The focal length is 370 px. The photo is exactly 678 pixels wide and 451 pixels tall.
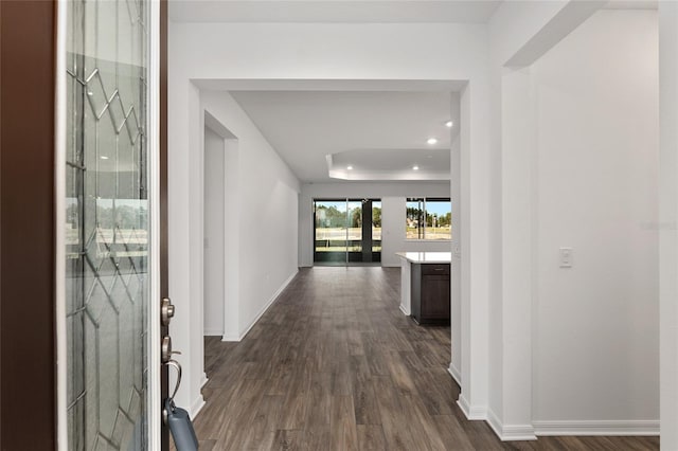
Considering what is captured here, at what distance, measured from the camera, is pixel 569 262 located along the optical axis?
2367 millimetres

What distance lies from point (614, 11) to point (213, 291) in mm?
4245

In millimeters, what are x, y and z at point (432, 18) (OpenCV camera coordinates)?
(628, -1388, 2502)

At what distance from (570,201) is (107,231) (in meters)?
2.50

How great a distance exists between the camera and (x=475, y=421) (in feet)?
8.02

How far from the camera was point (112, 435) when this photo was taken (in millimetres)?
930

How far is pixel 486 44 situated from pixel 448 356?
8.95ft

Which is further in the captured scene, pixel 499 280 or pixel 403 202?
pixel 403 202

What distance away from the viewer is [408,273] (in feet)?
17.8

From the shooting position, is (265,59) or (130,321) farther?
(265,59)

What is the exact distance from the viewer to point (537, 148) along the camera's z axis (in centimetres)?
235

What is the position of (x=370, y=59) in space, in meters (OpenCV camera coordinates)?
(0.21, -1.14, 2.56)

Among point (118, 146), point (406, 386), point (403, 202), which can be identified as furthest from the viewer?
point (403, 202)

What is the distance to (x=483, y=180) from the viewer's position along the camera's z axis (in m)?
2.53

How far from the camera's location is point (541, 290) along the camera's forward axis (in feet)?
7.78

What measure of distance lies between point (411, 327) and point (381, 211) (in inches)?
286

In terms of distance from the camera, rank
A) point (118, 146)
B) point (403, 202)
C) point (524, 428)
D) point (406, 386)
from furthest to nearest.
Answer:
point (403, 202), point (406, 386), point (524, 428), point (118, 146)

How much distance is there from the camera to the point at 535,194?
7.71 ft

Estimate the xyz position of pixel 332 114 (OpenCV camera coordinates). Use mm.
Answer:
(-85, -1364, 4602)

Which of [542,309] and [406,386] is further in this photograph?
[406,386]

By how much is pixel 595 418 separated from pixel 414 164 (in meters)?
7.66

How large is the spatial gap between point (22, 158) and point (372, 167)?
32.2ft

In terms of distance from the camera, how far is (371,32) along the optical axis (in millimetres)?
2553
